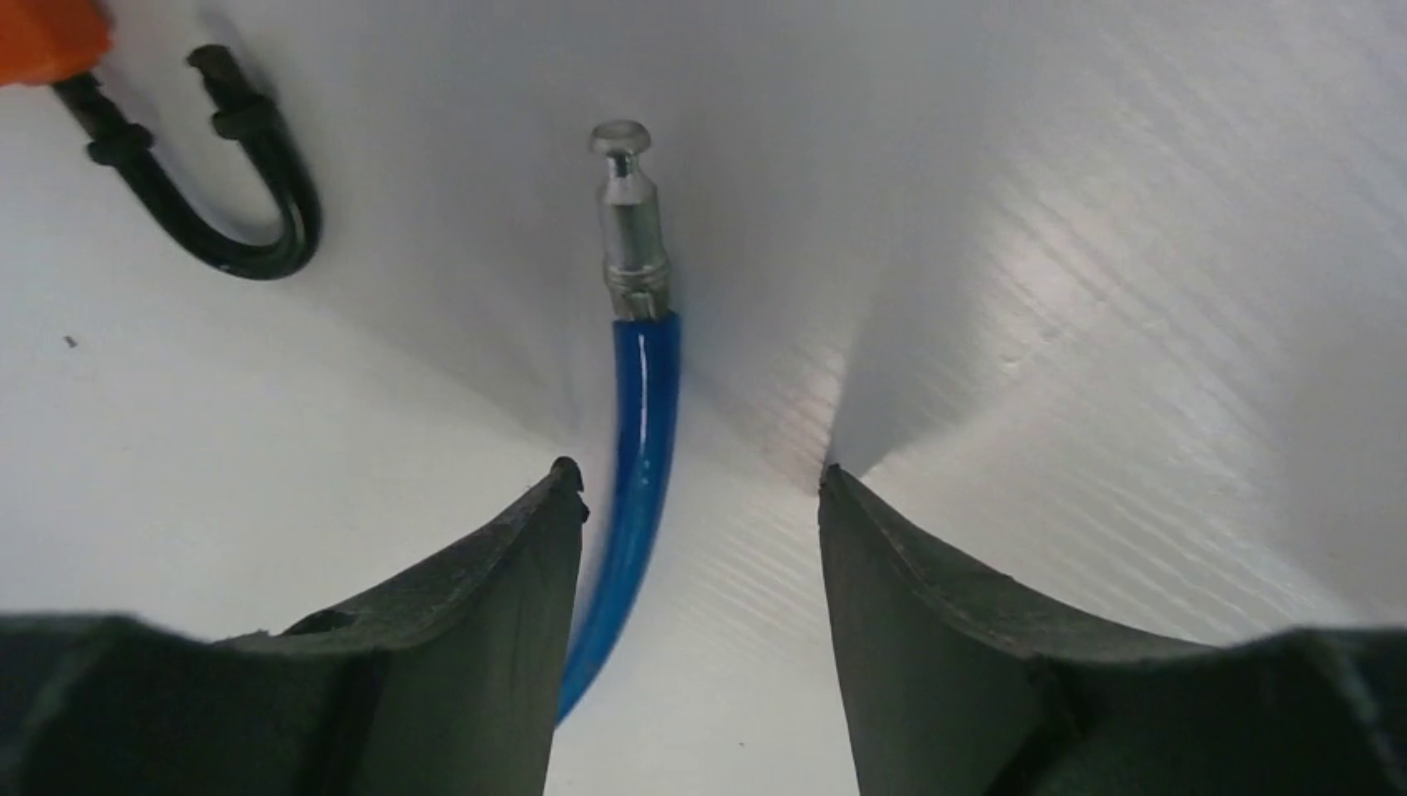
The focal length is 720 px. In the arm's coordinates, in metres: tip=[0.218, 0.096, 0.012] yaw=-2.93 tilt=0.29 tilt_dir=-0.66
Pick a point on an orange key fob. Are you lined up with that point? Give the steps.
Orange key fob: pixel (55, 40)
Going straight down, the gripper lands at: (706, 462)
Offset right in the image ≈ -0.105 m
Offset up in the image ≈ 0.080 m
Image right, in the arm's axes = (cos(yaw), sin(yaw)) = (cos(-2.93), sin(-2.93)) = (-0.978, -0.210)
Image up, in the arm's axes = (-sin(yaw), cos(yaw)) = (0.210, -0.978)
Move = offset right × image right + offset up × image up = -0.105 × (-0.978, -0.210) + 0.080 × (0.210, -0.978) = (0.119, -0.056) m
New position = tip + move = (0.218, 0.096) + (0.119, -0.056) = (0.337, 0.040) m
Length of the move = √(0.119² + (-0.056)²) = 0.132 m
Lined up (within 0.02 m)? 0.132 ≥ 0.02, so no
